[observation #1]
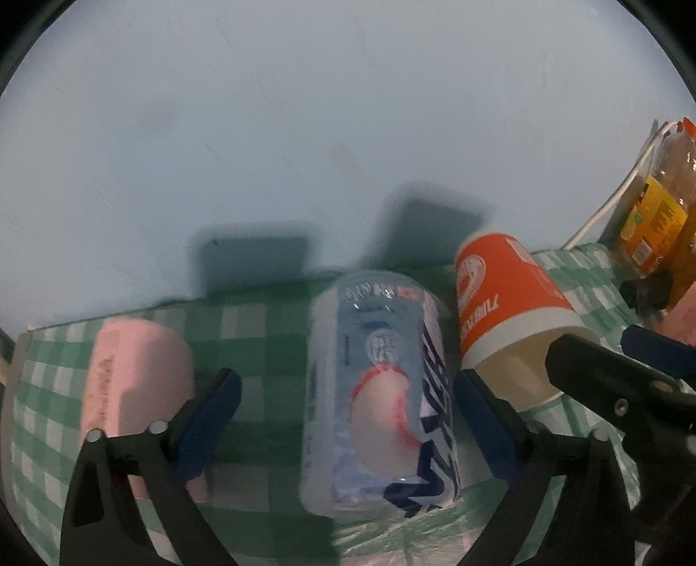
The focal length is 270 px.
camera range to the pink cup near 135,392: 0.085m
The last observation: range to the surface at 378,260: 0.213m
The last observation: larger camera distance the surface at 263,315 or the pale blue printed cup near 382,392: The surface at 263,315
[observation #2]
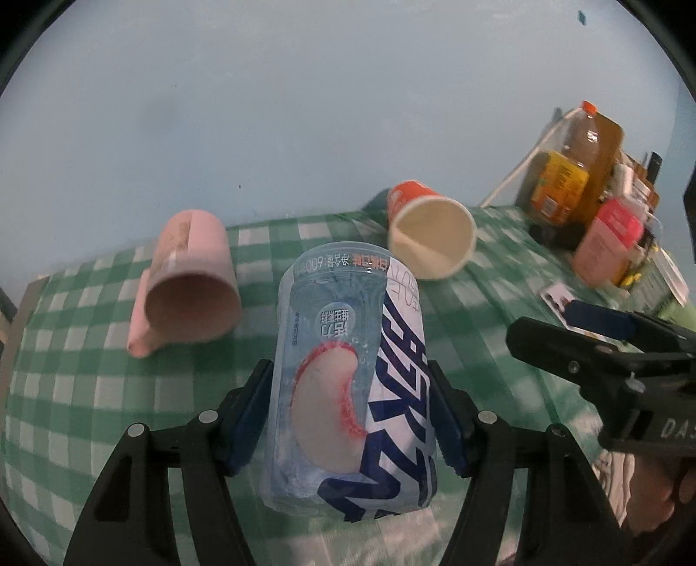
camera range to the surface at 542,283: 0.276m
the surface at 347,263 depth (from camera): 0.107m
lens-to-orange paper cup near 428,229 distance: 0.281m
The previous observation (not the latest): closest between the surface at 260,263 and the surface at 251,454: The surface at 251,454
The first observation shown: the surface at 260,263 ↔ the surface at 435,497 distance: 0.181m
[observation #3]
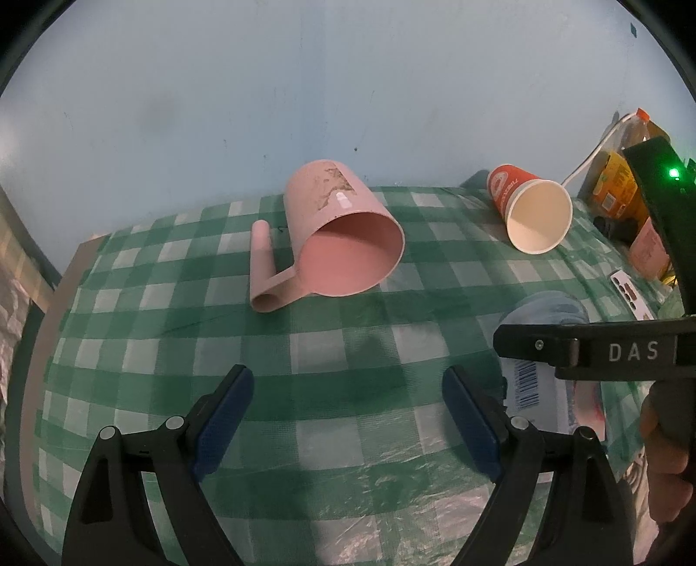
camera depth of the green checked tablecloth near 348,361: 0.166m
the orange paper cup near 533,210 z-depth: 0.248m
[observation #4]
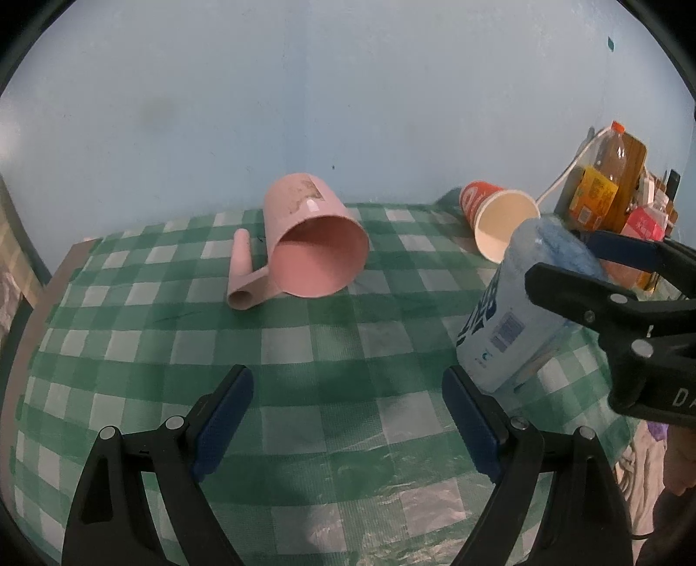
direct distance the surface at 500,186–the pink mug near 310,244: 0.330m
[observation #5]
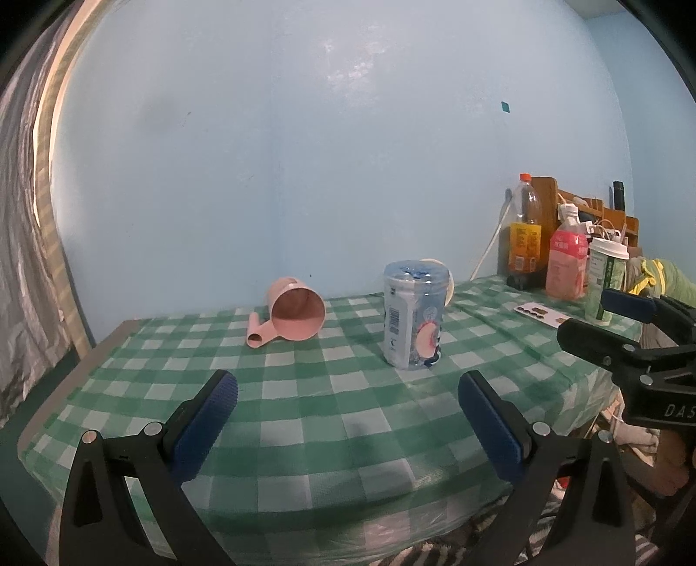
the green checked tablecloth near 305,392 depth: 0.244m
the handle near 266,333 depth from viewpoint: 0.332m
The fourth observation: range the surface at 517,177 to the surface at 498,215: 0.154m
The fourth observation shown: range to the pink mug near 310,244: 0.247m
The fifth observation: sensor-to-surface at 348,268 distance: 0.512m
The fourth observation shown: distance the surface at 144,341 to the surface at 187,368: 0.050m
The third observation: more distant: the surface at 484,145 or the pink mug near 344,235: The surface at 484,145
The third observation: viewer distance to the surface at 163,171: 0.229m
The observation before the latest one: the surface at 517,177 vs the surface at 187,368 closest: The surface at 187,368
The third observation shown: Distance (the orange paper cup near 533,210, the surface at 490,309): 0.161m
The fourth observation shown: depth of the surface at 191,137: 0.226m
